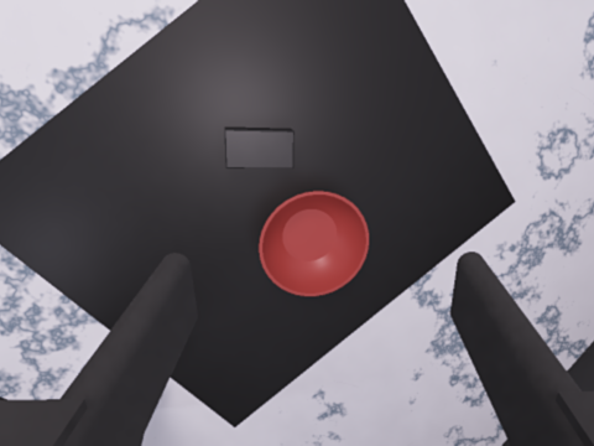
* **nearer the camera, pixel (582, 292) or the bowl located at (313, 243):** the bowl located at (313, 243)
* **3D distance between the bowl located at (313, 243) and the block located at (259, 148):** 12 cm
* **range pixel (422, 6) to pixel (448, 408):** 52 cm
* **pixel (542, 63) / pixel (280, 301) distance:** 40 cm
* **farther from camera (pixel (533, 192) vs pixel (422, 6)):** pixel (533, 192)
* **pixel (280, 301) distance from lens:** 48 cm
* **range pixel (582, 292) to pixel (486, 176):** 25 cm
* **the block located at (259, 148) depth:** 40 cm
